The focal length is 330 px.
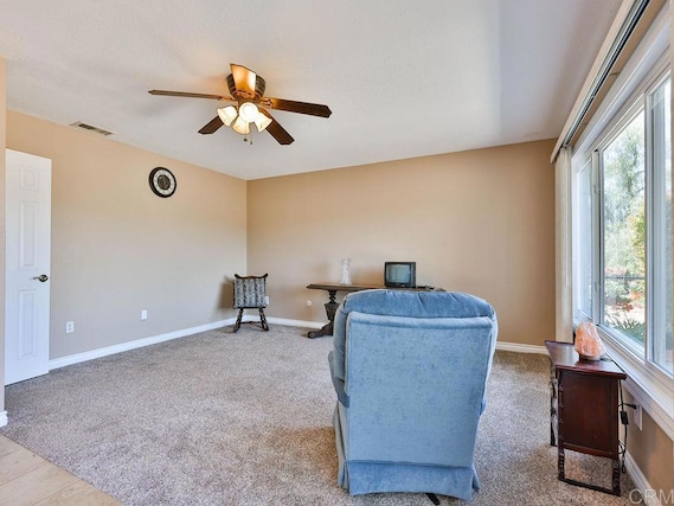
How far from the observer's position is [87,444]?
6.25 feet

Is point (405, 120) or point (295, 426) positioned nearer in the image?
point (295, 426)

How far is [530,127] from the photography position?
11.3ft

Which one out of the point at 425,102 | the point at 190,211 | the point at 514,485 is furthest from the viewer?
the point at 190,211

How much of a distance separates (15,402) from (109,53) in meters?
2.67

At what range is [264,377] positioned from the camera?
305 centimetres

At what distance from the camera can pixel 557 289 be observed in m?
3.34

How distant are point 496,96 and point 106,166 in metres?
4.10

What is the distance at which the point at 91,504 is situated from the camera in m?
1.46

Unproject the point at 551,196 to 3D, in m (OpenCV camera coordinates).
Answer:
(2.41, -0.64, 3.84)

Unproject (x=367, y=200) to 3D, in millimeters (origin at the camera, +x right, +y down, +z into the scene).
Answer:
(438, -763, 4827)

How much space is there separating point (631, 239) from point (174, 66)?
326 centimetres

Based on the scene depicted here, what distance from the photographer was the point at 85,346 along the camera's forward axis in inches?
136

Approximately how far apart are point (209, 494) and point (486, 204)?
3.98 metres

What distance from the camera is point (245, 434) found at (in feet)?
6.78

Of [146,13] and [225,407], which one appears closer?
[146,13]

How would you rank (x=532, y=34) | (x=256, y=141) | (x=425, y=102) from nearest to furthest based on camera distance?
(x=532, y=34) → (x=425, y=102) → (x=256, y=141)

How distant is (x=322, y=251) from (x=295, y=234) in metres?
0.58

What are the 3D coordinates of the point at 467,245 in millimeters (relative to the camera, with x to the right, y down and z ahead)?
(1637, -91, 4239)

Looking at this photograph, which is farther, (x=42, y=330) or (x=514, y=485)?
(x=42, y=330)

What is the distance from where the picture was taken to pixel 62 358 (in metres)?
3.24

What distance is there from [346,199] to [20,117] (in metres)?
3.75

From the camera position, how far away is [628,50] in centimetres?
187
